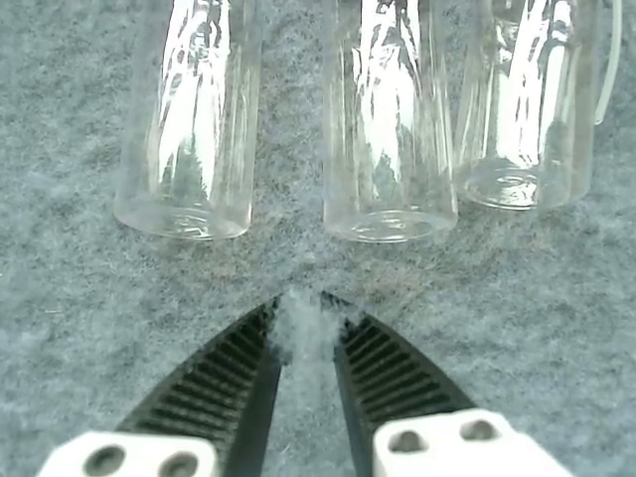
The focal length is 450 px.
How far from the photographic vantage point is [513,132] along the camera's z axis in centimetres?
15.0

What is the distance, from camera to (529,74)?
14.9cm

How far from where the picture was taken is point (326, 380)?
5.92 inches

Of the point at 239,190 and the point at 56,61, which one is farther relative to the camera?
the point at 56,61

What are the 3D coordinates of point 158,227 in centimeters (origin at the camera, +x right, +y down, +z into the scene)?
(-5.4, -0.4, 15.0)

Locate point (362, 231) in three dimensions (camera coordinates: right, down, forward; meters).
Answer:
(0.014, -0.002, 0.146)

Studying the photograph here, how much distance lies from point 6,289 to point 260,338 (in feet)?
0.357

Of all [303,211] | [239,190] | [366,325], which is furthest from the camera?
[303,211]

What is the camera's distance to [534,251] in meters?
0.159

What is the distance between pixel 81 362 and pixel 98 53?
0.122m

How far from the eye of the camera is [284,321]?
0.403 ft

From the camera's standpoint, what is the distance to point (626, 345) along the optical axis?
0.150 meters

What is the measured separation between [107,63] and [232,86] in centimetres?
6.9

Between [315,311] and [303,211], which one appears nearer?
[315,311]

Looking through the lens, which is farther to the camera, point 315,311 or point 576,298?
point 576,298

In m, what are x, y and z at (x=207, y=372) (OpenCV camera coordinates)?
(-0.025, 0.030, 0.101)

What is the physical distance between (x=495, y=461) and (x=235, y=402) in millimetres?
50

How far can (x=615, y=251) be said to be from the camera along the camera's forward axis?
157mm

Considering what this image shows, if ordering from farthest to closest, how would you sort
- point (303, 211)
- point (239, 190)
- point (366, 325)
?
point (303, 211)
point (239, 190)
point (366, 325)

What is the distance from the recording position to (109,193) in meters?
0.170

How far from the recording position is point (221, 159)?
141 millimetres

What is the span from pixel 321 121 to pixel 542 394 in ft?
0.403

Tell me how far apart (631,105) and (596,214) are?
0.047m
